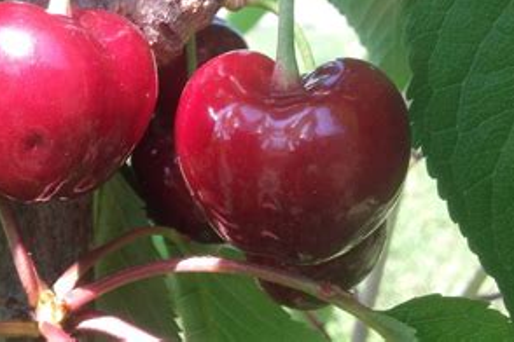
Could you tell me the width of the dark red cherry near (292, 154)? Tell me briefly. Around 0.03 meters, I'd say.
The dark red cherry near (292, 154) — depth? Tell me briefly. It's roughly 0.22 meters from the lens.
